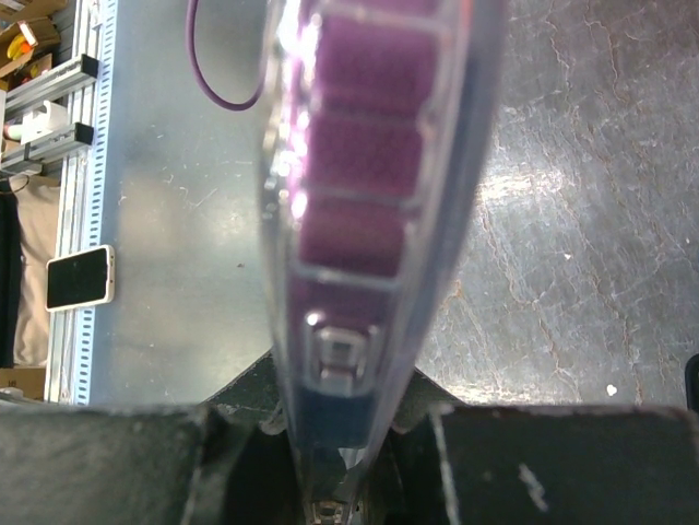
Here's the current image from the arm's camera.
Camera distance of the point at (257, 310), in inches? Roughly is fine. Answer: 20
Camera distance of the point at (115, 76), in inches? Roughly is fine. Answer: 27
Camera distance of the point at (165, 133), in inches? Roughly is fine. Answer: 24
